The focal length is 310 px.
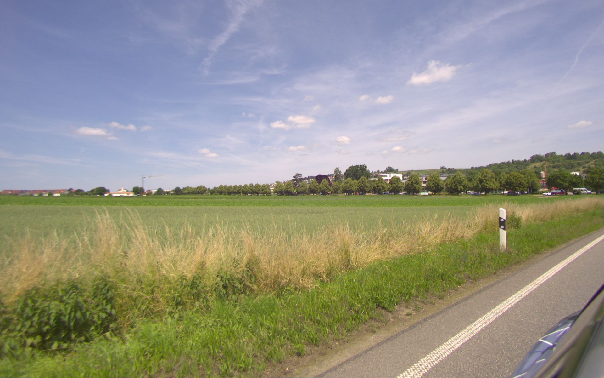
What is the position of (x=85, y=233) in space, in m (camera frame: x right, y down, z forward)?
(-7.42, 1.61, 10.89)

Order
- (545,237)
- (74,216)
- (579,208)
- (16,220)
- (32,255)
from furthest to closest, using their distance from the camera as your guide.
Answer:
(579,208), (74,216), (16,220), (545,237), (32,255)

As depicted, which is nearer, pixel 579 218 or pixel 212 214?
pixel 579 218

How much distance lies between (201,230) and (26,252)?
497cm

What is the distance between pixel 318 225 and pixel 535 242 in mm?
7246

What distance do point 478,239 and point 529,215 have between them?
290 inches

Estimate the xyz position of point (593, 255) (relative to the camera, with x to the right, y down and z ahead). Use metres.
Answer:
(6.41, 1.46, 6.77)

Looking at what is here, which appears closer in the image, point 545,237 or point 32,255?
point 32,255

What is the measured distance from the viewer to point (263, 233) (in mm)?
10231

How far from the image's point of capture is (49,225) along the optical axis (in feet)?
42.2

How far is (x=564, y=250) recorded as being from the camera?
7.38 metres

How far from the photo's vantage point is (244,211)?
20914 mm

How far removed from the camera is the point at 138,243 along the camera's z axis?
320 inches

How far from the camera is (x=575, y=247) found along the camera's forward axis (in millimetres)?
7756

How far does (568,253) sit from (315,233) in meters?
6.39

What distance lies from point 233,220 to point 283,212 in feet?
20.8

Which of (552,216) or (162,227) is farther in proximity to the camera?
(552,216)

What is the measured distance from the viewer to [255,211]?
22.0 m

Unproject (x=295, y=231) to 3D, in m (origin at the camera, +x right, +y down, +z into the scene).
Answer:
(-0.09, 1.56, 11.10)

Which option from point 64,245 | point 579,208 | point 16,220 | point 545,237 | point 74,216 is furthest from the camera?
point 579,208

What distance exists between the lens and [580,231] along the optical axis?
10.2 m

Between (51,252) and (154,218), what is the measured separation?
10074mm

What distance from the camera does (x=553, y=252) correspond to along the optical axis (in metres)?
7.28
